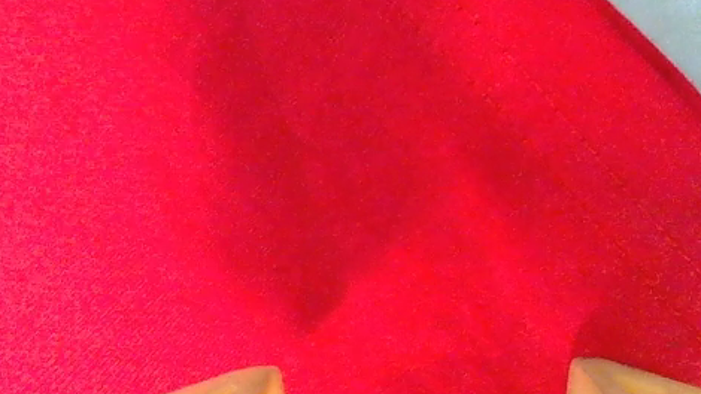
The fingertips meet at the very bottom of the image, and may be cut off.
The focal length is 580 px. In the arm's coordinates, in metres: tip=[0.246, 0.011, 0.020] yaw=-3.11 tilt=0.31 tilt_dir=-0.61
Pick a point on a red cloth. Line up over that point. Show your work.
Red cloth: pixel (282, 103)
Where the gripper would land: (432, 374)
Error right in the picture ≈ -0.023 m
Error up in the picture ≈ 0.046 m
Picture right, in the arm's axes = (cos(yaw), sin(yaw)) = (cos(-3.11), sin(-3.11)) = (-1.000, -0.032)
Picture up, in the arm's axes = (-sin(yaw), cos(yaw)) = (0.032, -1.000)
Move = error right * picture right + error up * picture up = -0.023 * (-1.000, -0.032) + 0.046 * (0.032, -1.000) = (0.024, -0.045) m
Target = tip + move = (0.246, 0.011) + (0.024, -0.045) = (0.270, -0.034) m
Length of the move = sqrt(0.024^2 + (-0.045)^2) = 0.051 m
Lined up already (within 0.02 m)? 0.051 >= 0.02, so no
